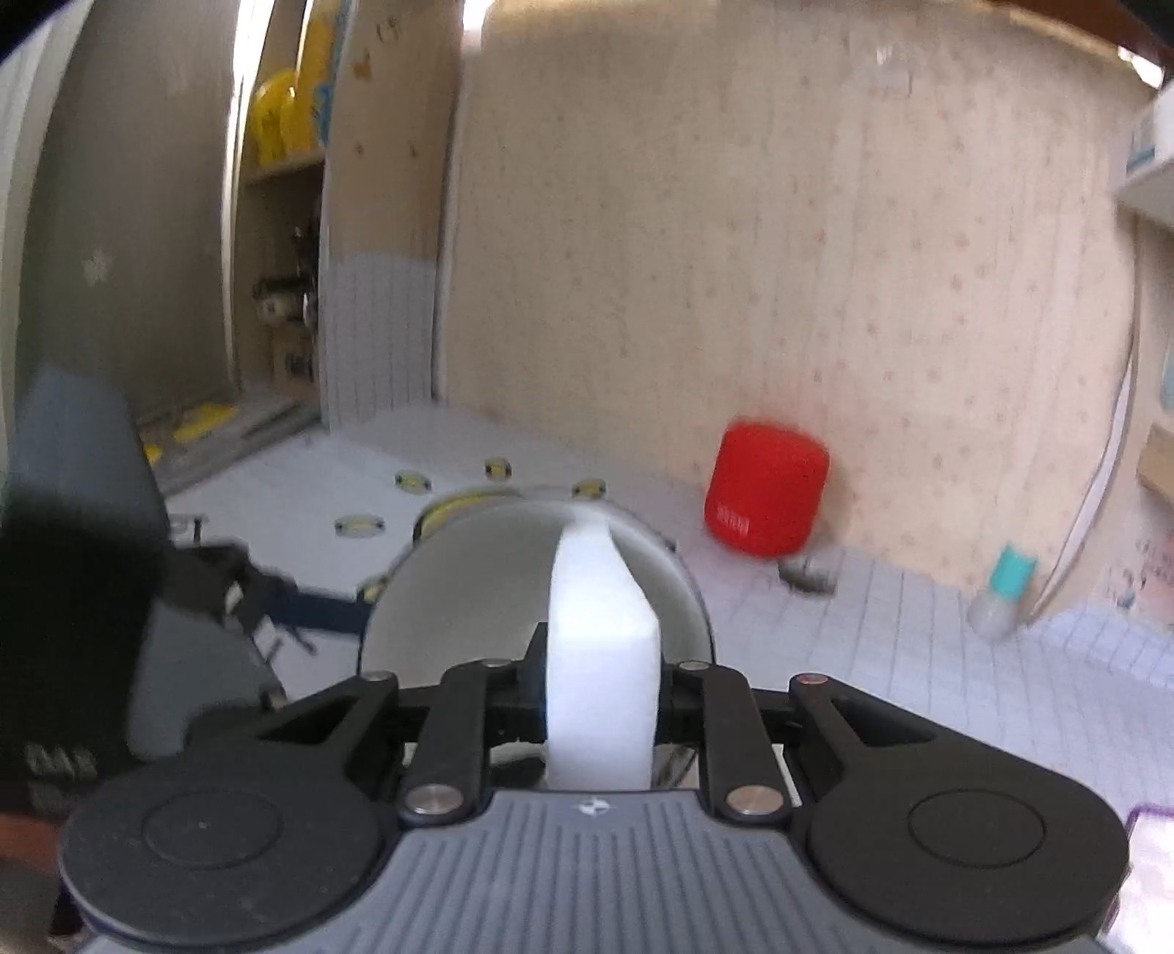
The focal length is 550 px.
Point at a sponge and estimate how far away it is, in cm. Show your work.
Position in the image: (599, 646)
Edges: (545, 652), (661, 656)
Size in pixels = √((661 − 545)² + (656 − 652)²) = 116 px
Actual size ≈ 1.8 cm
Distance = focal length × actual size ÷ size in pixels = 550 × 1.8 ÷ 116 = 8.5 cm
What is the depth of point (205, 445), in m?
0.386
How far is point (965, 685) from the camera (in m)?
0.247
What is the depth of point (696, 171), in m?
0.330
